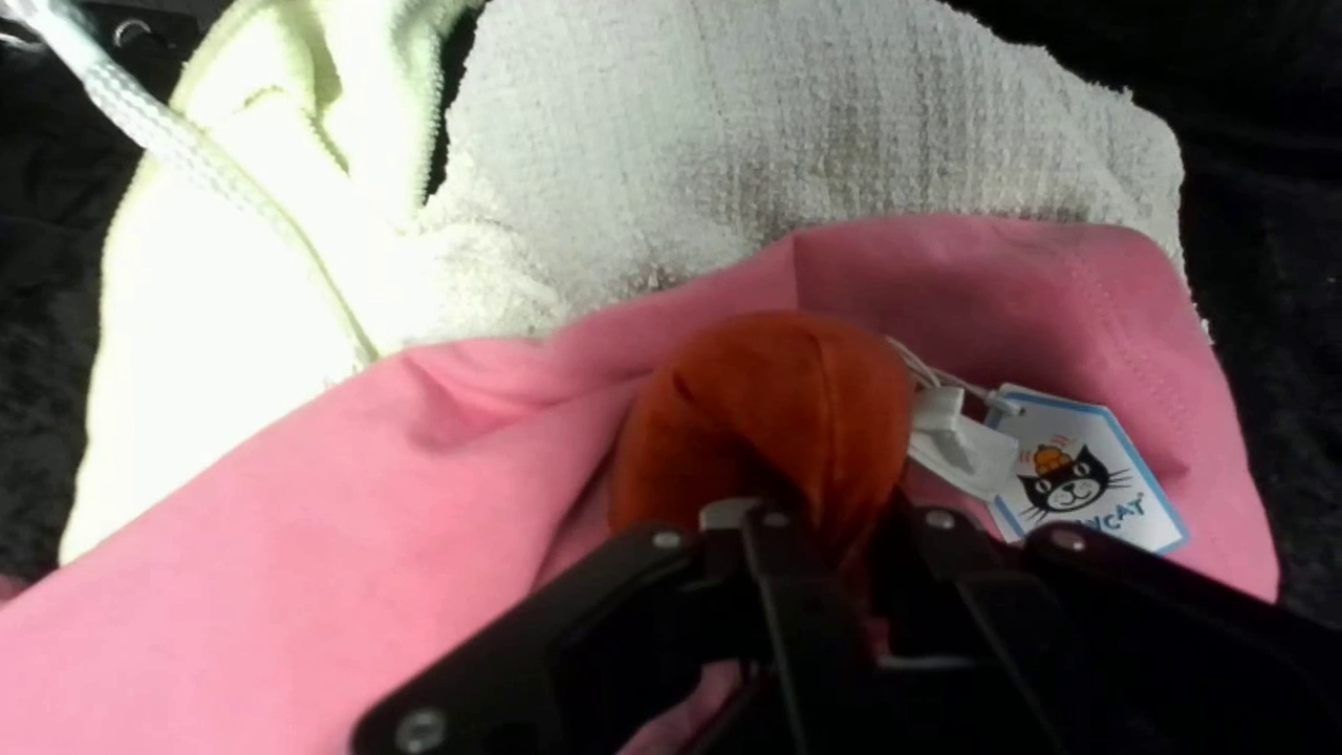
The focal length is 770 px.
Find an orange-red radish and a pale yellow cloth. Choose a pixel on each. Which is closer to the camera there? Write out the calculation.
Orange-red radish: pixel (777, 405), depth ≈ 14.8 cm
Pale yellow cloth: pixel (190, 304), depth ≈ 22.0 cm
Compare the depths: 14.8 < 22.0
Answer: orange-red radish
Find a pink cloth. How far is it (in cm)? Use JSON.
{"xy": [439, 493], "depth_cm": 18.5}
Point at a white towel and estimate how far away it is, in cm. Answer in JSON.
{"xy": [713, 147], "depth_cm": 19.4}
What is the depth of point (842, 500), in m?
0.142
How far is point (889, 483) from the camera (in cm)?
14.5
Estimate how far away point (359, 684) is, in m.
0.183
